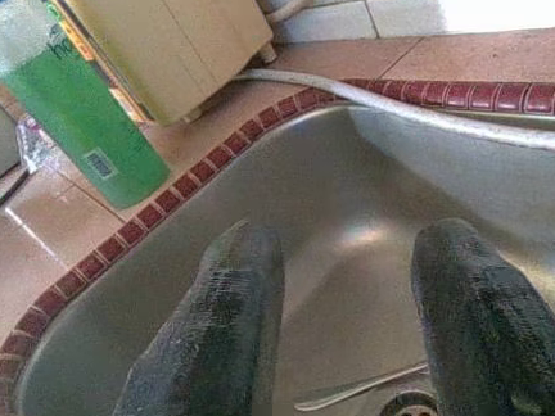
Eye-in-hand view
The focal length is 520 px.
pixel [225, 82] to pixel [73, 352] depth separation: 12.0 centimetres
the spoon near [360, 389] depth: 39.9 centimetres
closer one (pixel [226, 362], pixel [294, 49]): pixel [226, 362]
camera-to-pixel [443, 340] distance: 7.7 centimetres
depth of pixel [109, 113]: 42.3 centimetres
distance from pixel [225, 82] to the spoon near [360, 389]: 31.0 centimetres
